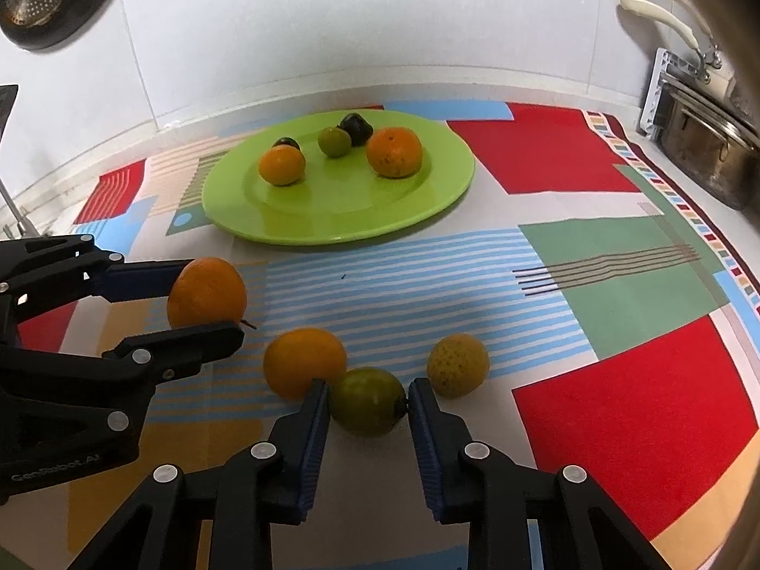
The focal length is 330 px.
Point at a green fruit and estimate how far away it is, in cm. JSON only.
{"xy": [368, 401], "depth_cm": 10.9}
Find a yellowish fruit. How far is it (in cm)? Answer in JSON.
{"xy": [458, 364], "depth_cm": 12.4}
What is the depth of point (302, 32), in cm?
26.6
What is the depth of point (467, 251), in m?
0.195
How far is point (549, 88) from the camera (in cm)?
33.0
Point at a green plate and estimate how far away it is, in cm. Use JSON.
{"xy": [341, 201], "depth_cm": 23.0}
